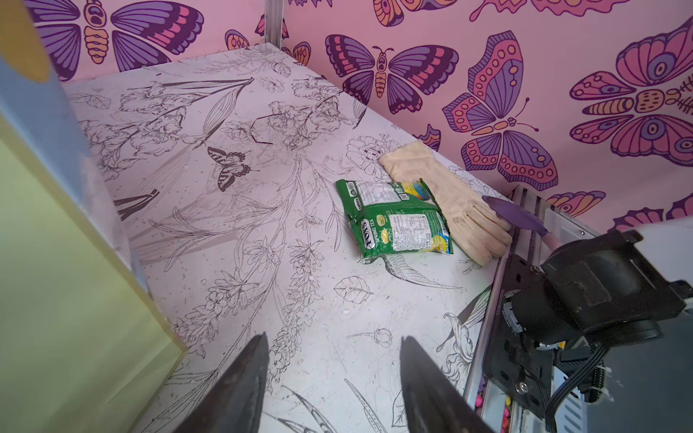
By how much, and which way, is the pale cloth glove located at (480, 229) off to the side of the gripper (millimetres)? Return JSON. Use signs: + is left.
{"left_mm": -243}
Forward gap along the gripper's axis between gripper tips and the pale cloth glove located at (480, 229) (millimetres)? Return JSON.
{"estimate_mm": 288}
